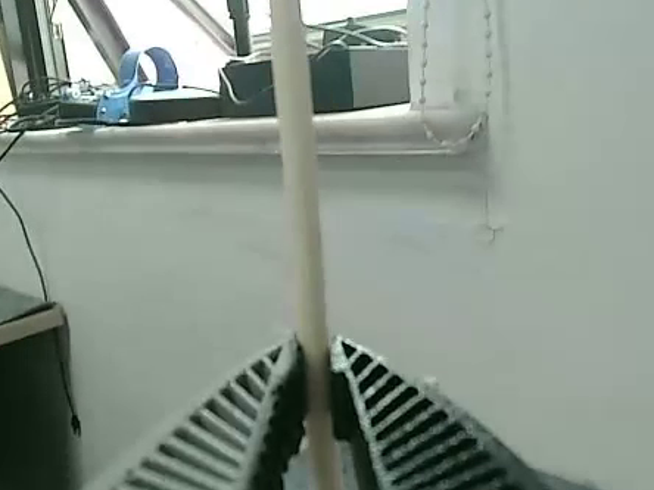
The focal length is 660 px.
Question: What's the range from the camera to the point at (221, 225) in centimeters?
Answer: 67.8 cm

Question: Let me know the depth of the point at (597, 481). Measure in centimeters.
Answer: 46.0 cm

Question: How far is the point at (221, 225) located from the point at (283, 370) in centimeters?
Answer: 57.2 cm

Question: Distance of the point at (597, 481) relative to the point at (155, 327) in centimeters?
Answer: 53.8 cm

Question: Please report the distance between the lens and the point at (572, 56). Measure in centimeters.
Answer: 40.7 cm

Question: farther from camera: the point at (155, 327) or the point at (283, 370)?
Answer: the point at (155, 327)

